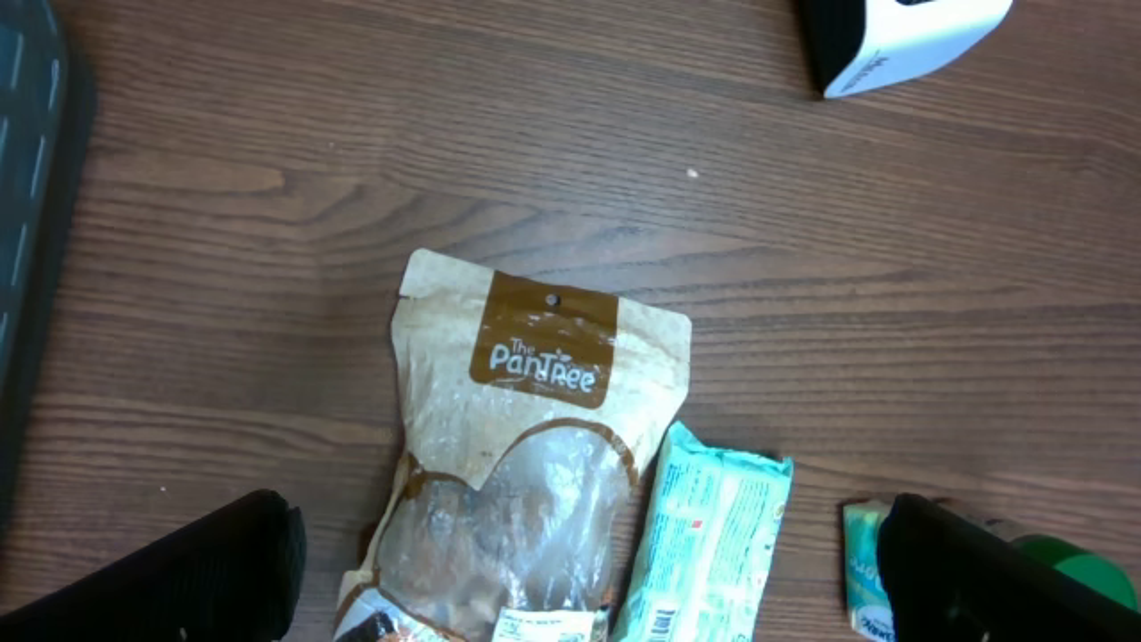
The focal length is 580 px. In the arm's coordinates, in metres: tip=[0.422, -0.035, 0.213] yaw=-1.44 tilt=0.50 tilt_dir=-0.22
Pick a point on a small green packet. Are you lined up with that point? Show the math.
Small green packet: pixel (869, 607)
Going straight down, the gripper lands at: (499, 396)
Error right in the picture ≈ 0.210 m
Error up in the picture ≈ -0.123 m
Picture right, in the arm's axes = (cos(yaw), sin(yaw)) = (cos(-1.44), sin(-1.44)) = (0.130, -0.991)
Picture up, in the arm's axes = (-sin(yaw), cos(yaw)) = (0.991, 0.130)
Move = error right · picture right + error up · picture up = 0.210 · (0.130, -0.991) + (-0.123) · (0.991, 0.130) = (-0.095, -0.224) m
New position = tip + move = (0.422, -0.035) + (-0.095, -0.224) = (0.327, -0.259) m
Length of the move = √((-0.095)² + (-0.224)²) = 0.243 m
Lined up (within 0.02 m)? 0.243 ≥ 0.02, so no
